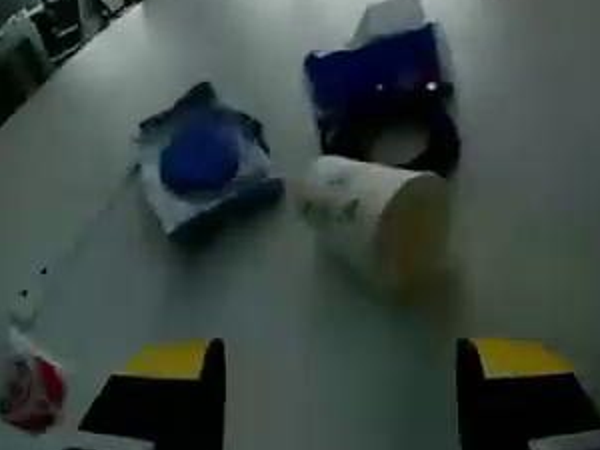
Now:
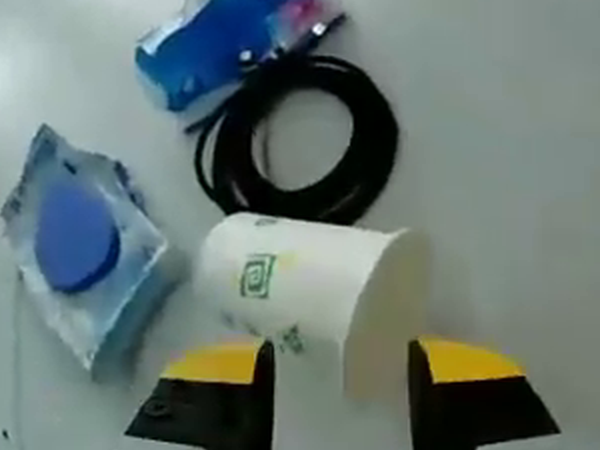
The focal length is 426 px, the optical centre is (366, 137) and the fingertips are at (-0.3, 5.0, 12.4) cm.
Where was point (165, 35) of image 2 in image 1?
[331, 52]
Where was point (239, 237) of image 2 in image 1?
[327, 165]
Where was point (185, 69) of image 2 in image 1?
[336, 81]
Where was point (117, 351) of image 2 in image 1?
[202, 224]
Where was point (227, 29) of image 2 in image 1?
[373, 65]
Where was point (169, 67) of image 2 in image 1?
[325, 75]
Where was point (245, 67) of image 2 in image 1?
[376, 94]
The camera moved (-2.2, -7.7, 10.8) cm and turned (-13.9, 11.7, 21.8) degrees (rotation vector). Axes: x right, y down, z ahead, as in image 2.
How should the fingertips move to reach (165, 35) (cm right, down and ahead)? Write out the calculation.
Match in image 1: (331, 52)
Lens distortion: too large to triangulate
Estimated depth ≈ 25.7 cm
Right of the camera ≈ -13.5 cm
Down from the camera ≈ -6.9 cm
From the fingertips = (right, down, depth) − fingertips = (-13.5, -6.9, 25.7) − (-0.3, 5.0, 12.4) = (-13.2, -11.9, 13.3) cm
Would the fingertips close on that exact spot? no
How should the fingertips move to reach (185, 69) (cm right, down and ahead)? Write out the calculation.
Match in image 1: (336, 81)
Lens distortion: large, but it has little effect on this depth
Without the rotation = (336, 81) rotated by (13.9, -11.7, -21.8) degrees = (201, 2)
Disparity in y = 2 − 69 = -67 px
Pixels from centre = 2 − 137 = -135 px
Depth = (focal length × move down − pixels from centre × move ahead) / disparity = (426 × (-7.7) − (-135) × 10.8) / (-67) = (-3280.2 − (-1458)) / (-67) = -1822.2 / (-67) = 27.2 cm
Right of the camera ≈ -12.5 cm
Down from the camera ≈ -4.7 cm
From the fingertips = (right, down, depth) − fingertips = (-12.5, -4.7, 27.2) − (-0.3, 5.0, 12.4) = (-12.2, -9.7, 14.8) cm
Would the fingertips close on that exact spot? no
